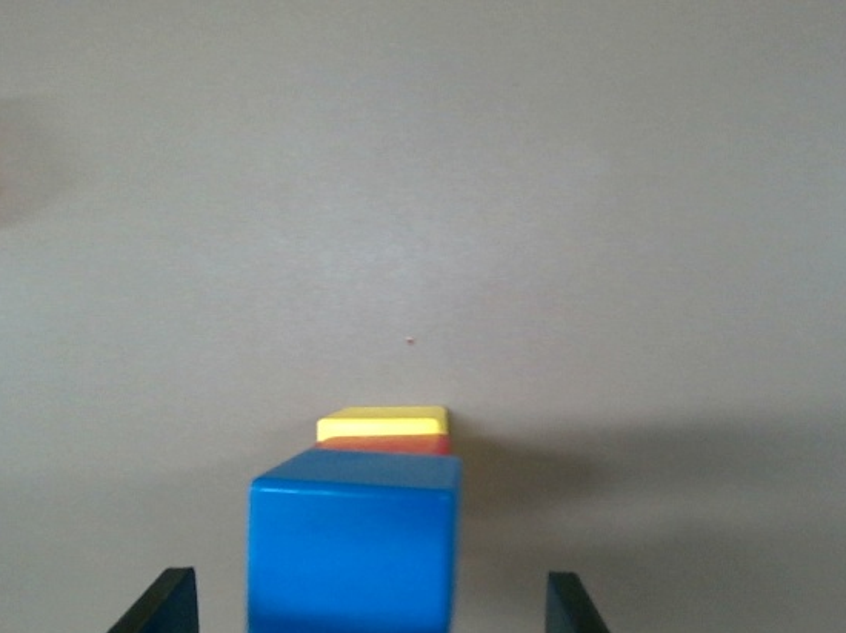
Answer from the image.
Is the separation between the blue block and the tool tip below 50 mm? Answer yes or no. Yes.
